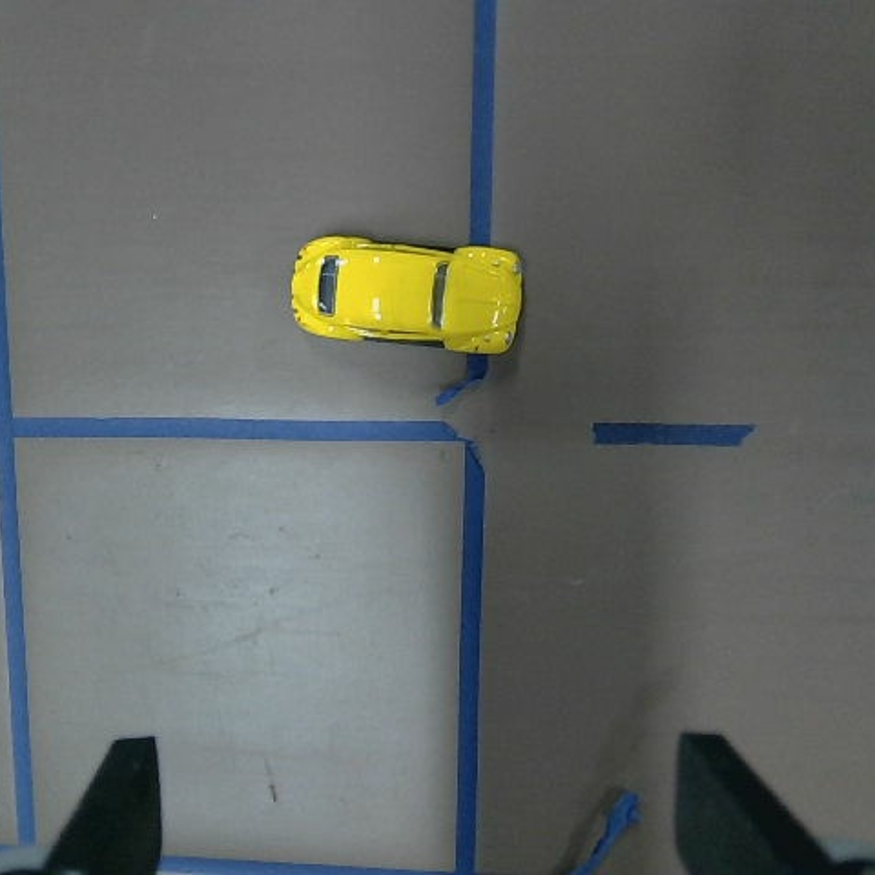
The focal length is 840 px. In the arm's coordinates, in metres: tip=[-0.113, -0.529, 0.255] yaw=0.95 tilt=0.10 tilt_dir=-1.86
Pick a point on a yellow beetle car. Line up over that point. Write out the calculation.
Yellow beetle car: pixel (358, 290)
Spot straight below the gripper: (432, 483)
Error right in the image ≈ -0.032 m
Error up in the image ≈ 0.094 m
Image right, in the arm's axes = (cos(yaw), sin(yaw)) = (cos(0.95), sin(0.95)) = (0.582, 0.813)
Image up, in the arm's axes = (-sin(yaw), cos(yaw)) = (-0.813, 0.582)
Move = error right × image right + error up × image up = -0.032 × (0.582, 0.813) + 0.094 × (-0.813, 0.582) = (-0.095, 0.029) m
Goal = tip + move = (-0.113, -0.529) + (-0.095, 0.029) = (-0.208, -0.500) m
Distance to move = √((-0.095)² + 0.029²) = 0.099 m
Lined up before moving (within 0.02 m)? 0.099 ≥ 0.02, so no
